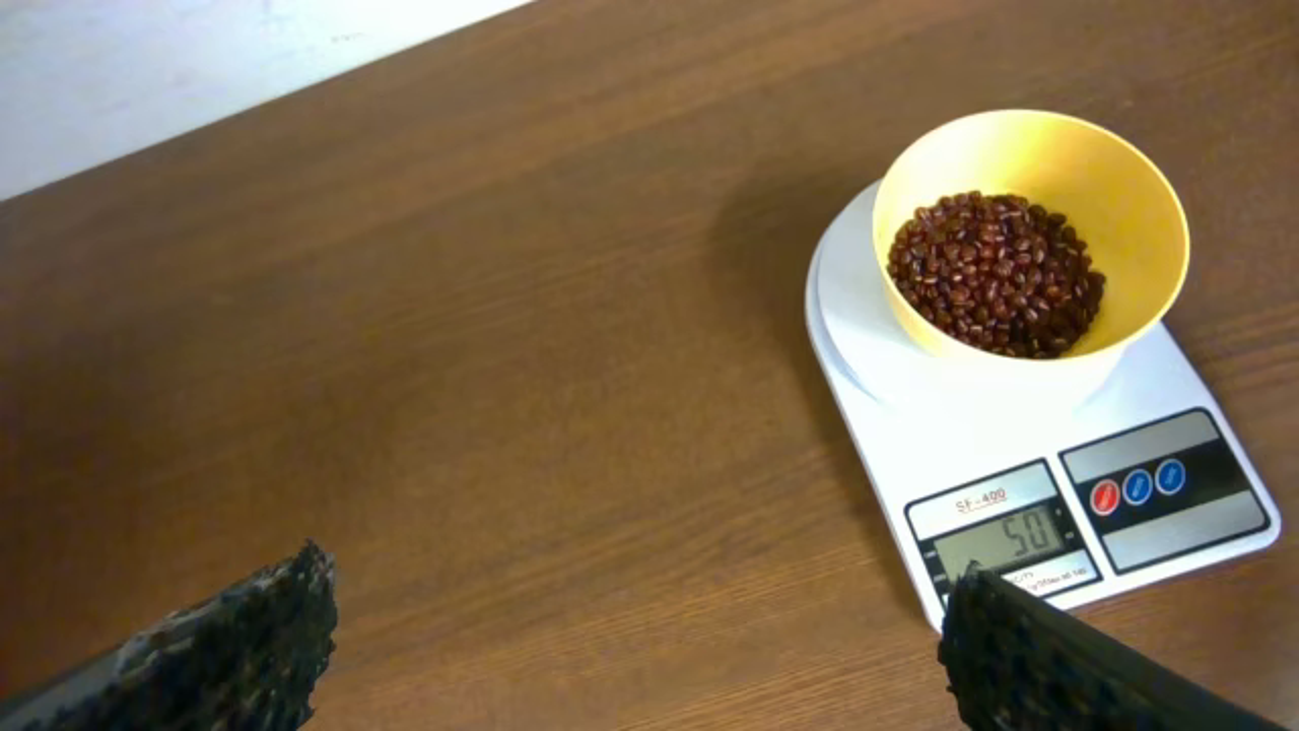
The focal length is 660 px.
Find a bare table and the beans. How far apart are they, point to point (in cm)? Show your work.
Bare table: at (510, 305), depth ≈ 39.9 cm
Beans: at (995, 275), depth ≈ 29.9 cm
Difference in the image plane ≈ 24.2 cm
Depth difference = 39.9 − 29.9 = 10.0 cm
Distance = √(difference in the image plane² + depth difference²) = √(24.2² + 10.0²) = 26.2 cm
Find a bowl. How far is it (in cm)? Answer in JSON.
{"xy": [1137, 226], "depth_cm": 27.8}
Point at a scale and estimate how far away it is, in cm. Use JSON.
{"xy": [1198, 510], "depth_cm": 28.2}
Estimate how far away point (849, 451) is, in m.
0.334
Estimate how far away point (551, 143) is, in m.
0.439
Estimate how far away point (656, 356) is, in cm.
37.1
